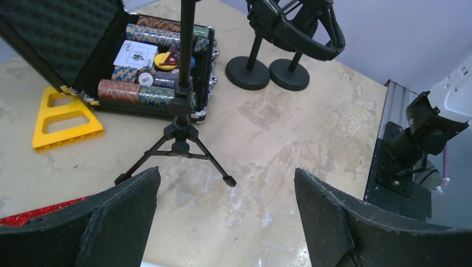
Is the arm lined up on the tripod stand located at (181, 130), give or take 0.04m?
no
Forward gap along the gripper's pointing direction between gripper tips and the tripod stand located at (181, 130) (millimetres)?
Looks like 111mm.
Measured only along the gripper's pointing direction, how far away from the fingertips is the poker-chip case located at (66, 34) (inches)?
12.3in.
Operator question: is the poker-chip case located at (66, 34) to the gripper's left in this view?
yes
